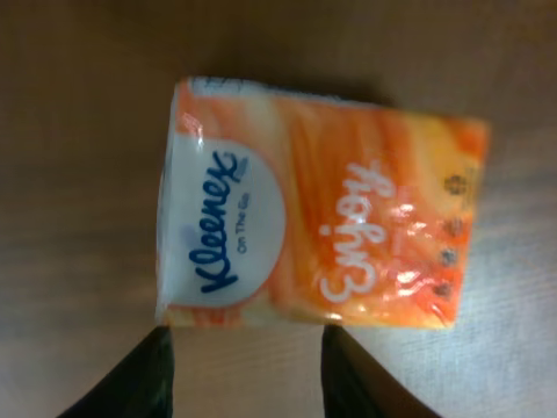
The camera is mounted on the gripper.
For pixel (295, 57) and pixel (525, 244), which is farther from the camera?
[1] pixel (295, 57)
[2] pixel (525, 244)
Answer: [2]
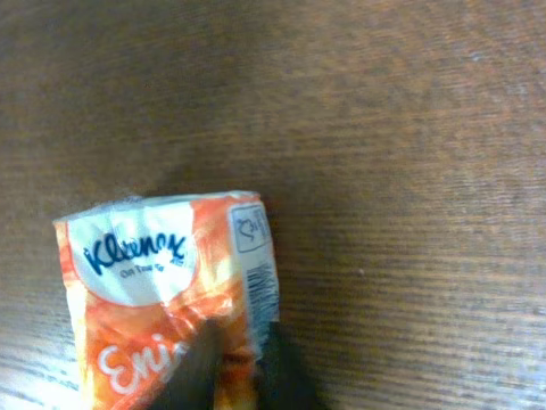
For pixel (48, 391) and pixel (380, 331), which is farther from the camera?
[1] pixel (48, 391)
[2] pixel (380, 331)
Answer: [1]
